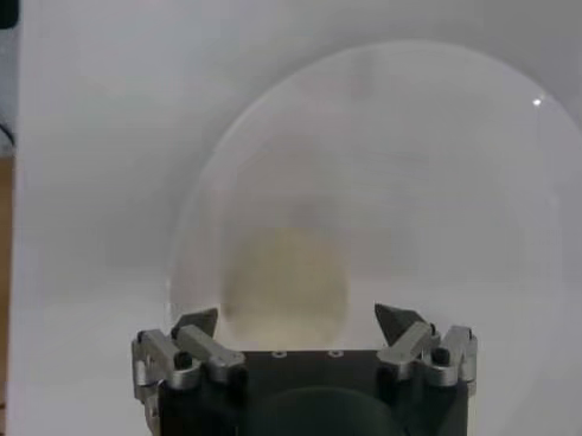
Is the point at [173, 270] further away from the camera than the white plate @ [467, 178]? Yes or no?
no

